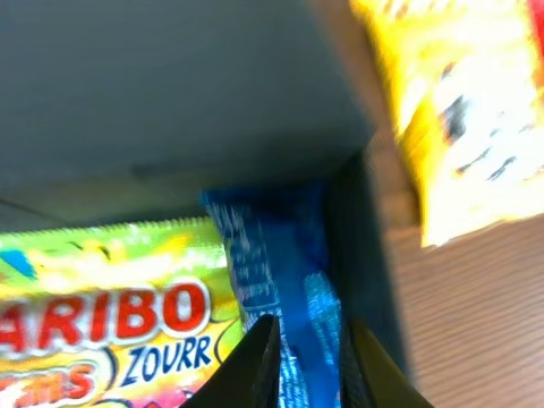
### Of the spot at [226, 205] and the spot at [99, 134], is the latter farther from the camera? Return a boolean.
False

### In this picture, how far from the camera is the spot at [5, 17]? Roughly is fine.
6 inches.

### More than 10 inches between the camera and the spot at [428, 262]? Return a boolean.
False

